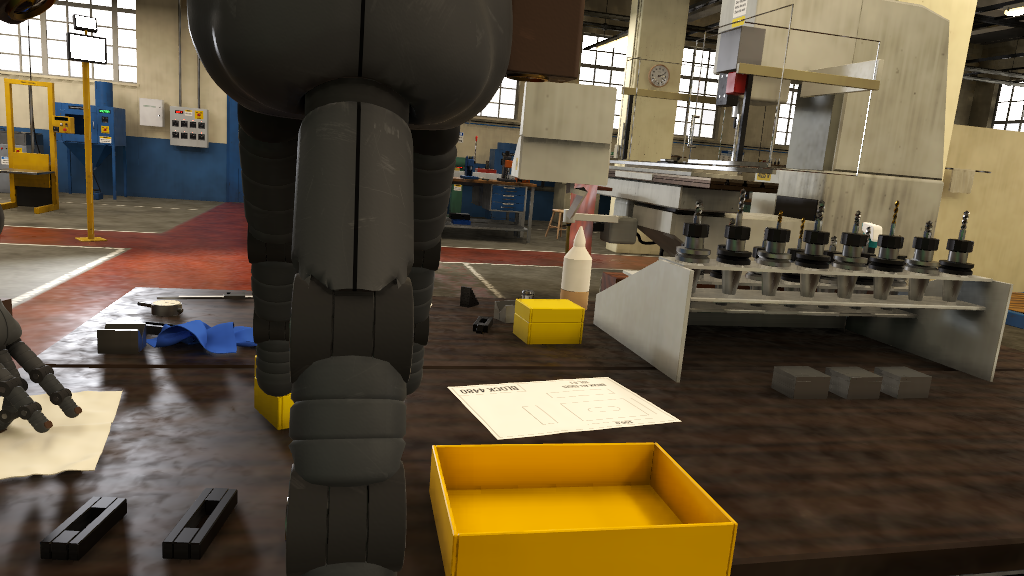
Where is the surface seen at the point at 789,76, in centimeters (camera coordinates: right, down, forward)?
(128.3, -97.8, 319.3)

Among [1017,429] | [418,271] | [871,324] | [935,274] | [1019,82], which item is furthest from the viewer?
[1019,82]

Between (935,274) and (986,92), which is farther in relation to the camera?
(986,92)

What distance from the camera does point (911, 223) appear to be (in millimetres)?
4157

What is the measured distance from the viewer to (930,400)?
123.0 centimetres

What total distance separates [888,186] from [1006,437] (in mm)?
3431

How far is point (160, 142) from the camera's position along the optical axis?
40.011ft

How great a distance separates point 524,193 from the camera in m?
9.951

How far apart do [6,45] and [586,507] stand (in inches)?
565.93

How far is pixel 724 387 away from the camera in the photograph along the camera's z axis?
3.964 feet

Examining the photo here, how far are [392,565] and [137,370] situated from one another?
1089mm

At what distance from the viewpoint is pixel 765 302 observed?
1.272 m

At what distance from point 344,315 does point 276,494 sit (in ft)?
2.197

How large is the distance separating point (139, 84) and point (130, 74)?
29.1cm

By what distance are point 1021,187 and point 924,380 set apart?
791.1cm

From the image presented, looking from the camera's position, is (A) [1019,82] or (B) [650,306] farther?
(A) [1019,82]

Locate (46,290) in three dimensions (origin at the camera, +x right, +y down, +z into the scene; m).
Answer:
(-3.342, 0.018, 4.958)

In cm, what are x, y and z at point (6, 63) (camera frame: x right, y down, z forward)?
(-846.1, -375.8, 1155.9)

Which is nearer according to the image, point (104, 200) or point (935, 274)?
point (935, 274)

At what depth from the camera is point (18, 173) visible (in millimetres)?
8844

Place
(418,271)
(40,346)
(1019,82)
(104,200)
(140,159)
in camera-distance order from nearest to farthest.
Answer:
(418,271) < (40,346) < (104,200) < (140,159) < (1019,82)

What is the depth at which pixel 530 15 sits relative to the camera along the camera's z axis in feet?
0.580

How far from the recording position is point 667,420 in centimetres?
102.4
